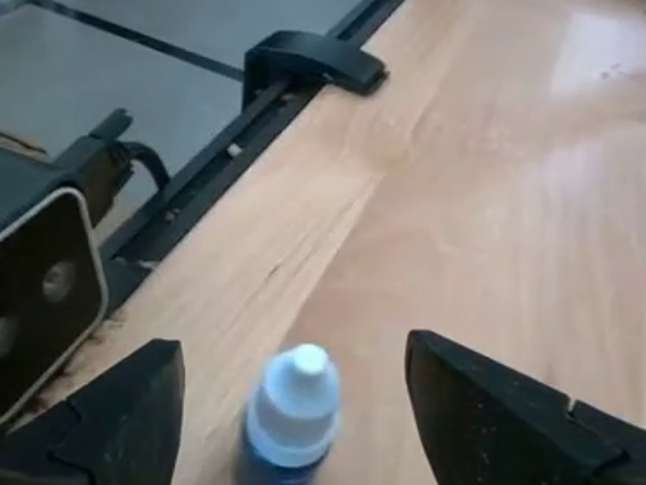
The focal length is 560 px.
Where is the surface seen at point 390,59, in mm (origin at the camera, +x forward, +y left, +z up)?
(284, -32, 89)

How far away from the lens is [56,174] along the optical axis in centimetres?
10.8

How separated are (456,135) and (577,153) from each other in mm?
51

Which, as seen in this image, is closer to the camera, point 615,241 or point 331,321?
point 331,321

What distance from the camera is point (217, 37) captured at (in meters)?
2.008

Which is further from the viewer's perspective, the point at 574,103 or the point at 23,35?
the point at 23,35

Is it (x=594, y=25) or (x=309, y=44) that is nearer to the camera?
(x=309, y=44)

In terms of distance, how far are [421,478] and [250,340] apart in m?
0.055

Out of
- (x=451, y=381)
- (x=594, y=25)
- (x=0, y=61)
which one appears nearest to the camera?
(x=451, y=381)

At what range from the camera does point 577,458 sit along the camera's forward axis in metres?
0.064

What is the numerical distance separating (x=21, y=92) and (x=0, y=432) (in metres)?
1.767

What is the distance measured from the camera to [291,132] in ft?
0.741

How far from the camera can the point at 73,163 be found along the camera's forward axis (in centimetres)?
13.2

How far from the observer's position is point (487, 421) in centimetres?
8.1

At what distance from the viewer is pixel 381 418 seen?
0.143m

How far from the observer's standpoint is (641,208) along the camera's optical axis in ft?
0.751

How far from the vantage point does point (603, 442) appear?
0.068 meters

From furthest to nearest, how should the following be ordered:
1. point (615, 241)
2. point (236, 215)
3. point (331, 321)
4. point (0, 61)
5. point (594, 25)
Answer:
point (0, 61)
point (594, 25)
point (615, 241)
point (236, 215)
point (331, 321)

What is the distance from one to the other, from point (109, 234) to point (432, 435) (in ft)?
0.388

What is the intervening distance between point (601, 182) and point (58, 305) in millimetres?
209

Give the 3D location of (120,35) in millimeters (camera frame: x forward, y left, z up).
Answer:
(1915, 718, 734)

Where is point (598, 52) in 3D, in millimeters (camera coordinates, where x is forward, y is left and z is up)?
(326, -146, 102)

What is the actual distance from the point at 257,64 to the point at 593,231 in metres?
0.158
